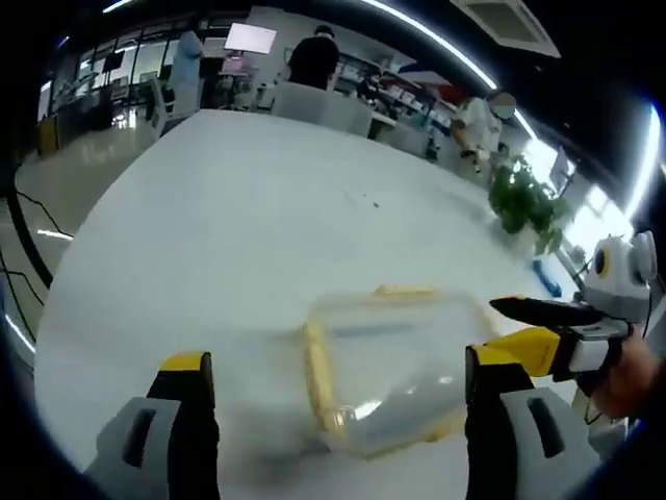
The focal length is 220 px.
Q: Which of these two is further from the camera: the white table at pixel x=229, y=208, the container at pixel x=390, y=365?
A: The white table.
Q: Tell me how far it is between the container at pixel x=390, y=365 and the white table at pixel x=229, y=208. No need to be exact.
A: 28 cm.
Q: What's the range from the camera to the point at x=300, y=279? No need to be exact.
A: 23 cm.
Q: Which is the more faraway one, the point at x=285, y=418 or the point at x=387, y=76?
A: The point at x=387, y=76.
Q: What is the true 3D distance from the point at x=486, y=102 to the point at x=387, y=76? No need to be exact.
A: 345 cm.
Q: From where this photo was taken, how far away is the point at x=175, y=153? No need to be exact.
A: 34 cm.
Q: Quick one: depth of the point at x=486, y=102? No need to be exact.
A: 103 cm.
